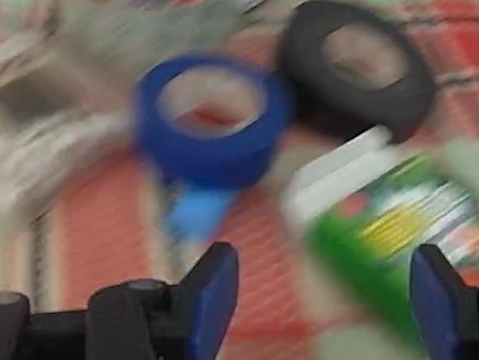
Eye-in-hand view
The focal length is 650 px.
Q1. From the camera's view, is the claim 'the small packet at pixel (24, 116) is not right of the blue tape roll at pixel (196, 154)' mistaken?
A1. no

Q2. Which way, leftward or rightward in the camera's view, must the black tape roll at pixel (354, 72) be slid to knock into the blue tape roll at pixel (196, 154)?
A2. leftward

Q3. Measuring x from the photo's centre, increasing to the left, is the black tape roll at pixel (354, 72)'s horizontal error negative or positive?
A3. negative

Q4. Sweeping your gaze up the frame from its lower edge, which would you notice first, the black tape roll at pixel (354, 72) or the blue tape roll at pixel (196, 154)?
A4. the blue tape roll

